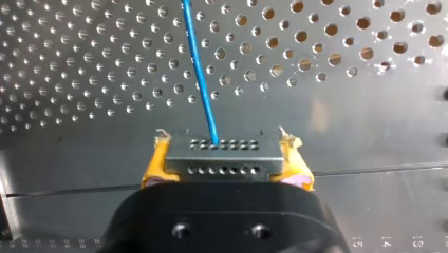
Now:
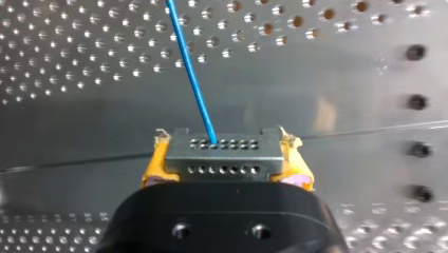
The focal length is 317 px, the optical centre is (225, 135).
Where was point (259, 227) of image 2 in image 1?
on the gripper
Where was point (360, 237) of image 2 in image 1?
out of view
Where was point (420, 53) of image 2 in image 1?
out of view
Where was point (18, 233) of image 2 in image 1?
out of view
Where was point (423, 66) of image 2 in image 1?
out of view
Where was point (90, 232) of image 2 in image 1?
out of view
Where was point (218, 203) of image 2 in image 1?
on the gripper
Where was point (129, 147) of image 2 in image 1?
hidden
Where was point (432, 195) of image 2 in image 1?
out of view
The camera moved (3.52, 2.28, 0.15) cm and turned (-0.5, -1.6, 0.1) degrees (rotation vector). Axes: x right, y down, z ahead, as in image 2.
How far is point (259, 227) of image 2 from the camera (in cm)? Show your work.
Same point in image 1: it moves with the camera, so can't triangulate
Depth ≈ 7.4 cm
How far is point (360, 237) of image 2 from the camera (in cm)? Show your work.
Same point in image 1: out of view, so can't triangulate
Depth ≈ 22.5 cm
